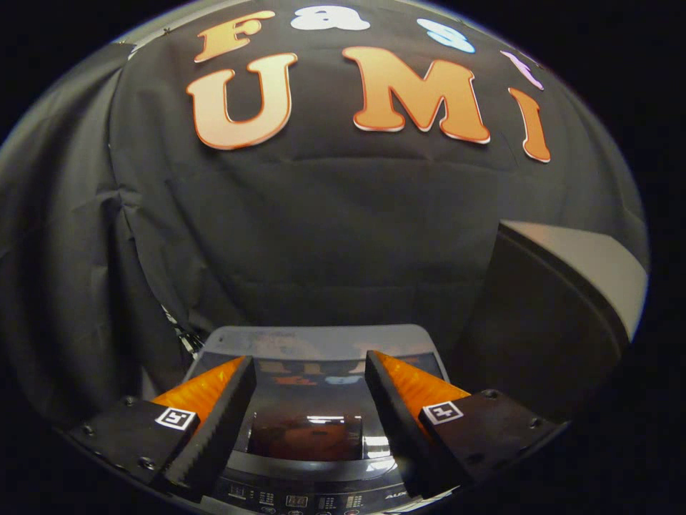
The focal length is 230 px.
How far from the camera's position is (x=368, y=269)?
2.289 ft

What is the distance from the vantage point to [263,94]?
1.423ft

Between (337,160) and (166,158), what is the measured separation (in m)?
0.539

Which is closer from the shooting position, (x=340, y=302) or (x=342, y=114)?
(x=342, y=114)

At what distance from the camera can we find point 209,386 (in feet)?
0.295

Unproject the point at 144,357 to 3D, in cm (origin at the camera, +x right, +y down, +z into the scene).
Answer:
(-75.3, 44.8, 57.9)

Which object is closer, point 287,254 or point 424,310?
point 287,254

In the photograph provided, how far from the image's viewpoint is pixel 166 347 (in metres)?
0.673

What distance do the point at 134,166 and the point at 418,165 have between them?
0.843 meters

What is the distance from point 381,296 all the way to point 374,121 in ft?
1.932

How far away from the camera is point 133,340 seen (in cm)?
54.1

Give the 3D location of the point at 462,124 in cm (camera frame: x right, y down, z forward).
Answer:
(34.1, -41.1, 47.1)

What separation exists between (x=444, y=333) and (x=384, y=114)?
2.901 feet

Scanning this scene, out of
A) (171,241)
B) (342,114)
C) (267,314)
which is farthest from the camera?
(267,314)

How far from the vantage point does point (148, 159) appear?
19.06 inches

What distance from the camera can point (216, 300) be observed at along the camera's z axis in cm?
79.1

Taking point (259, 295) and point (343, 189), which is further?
point (259, 295)

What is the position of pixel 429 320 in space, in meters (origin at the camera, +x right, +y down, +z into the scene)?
(0.326, 0.259, 0.802)

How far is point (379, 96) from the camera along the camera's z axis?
44.6cm

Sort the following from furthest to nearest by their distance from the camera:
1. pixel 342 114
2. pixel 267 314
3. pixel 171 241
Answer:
pixel 267 314 → pixel 171 241 → pixel 342 114

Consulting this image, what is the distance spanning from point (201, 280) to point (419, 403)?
868 millimetres

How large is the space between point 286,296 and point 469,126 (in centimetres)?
83.6

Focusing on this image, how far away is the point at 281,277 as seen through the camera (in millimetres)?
720
